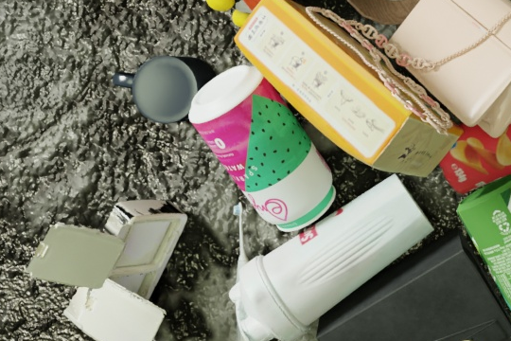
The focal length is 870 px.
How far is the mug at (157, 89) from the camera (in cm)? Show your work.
Endpoints: (113, 75), (215, 75)
Physical span ≈ 11.0 cm
Apparent span = 215 - 113 = 102 px
Distance = focal length · physical span / apparent span = 870 · 11.0 / 102 = 93.8 cm
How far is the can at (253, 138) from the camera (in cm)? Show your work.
Endpoints: (213, 77), (317, 220)
Physical span ≈ 18.1 cm
Apparent span = √((317 - 213)² + (220 - 77)²) = 177 px
Distance = focal length · physical span / apparent span = 870 · 18.1 / 177 = 89.0 cm
